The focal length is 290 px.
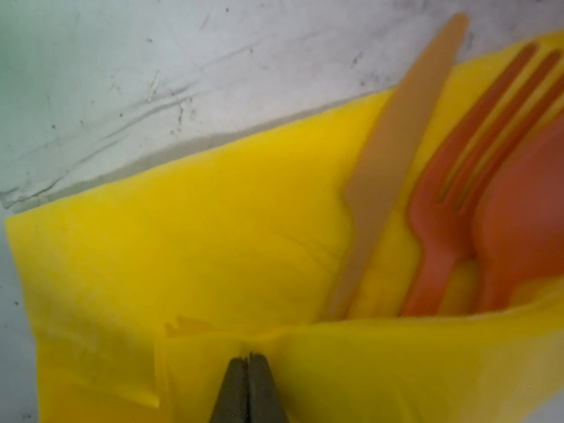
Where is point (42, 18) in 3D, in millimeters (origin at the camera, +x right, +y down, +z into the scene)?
(-91, -69, 98)

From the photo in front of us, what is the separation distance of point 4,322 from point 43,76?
0.100 meters

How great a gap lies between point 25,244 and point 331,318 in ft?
0.401

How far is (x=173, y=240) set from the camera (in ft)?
0.316

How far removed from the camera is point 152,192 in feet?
0.316

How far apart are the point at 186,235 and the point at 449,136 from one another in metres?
0.082

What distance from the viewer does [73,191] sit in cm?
10.3

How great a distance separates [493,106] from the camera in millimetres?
83

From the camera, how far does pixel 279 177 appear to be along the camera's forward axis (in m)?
0.091

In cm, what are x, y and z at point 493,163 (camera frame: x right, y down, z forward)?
(5.4, -1.2, 8.3)

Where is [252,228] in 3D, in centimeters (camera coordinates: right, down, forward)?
(-1.0, 0.5, 9.2)

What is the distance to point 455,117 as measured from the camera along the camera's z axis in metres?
0.084

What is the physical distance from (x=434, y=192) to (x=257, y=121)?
0.054 meters

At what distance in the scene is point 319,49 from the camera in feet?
0.292

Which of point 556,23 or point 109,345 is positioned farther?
point 109,345

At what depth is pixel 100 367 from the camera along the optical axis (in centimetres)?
10.5

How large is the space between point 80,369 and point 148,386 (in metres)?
0.031

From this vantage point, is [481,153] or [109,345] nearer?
[481,153]

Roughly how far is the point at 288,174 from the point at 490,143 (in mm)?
53

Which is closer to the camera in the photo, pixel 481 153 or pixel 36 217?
pixel 481 153

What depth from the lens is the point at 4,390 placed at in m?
0.116
